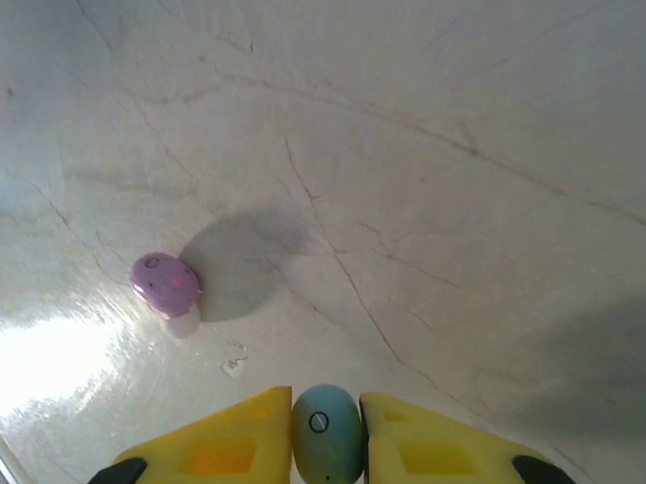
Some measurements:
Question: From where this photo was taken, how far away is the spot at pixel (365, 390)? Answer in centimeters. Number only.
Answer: 11.0

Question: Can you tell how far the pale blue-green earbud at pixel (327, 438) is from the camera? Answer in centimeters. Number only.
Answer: 7.9

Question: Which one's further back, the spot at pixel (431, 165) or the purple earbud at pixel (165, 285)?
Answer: purple earbud at pixel (165, 285)

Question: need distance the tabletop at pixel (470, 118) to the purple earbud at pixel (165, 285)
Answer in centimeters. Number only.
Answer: 9.0

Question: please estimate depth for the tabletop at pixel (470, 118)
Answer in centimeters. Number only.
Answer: 8.7

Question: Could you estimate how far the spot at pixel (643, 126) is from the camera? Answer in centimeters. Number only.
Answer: 7.3

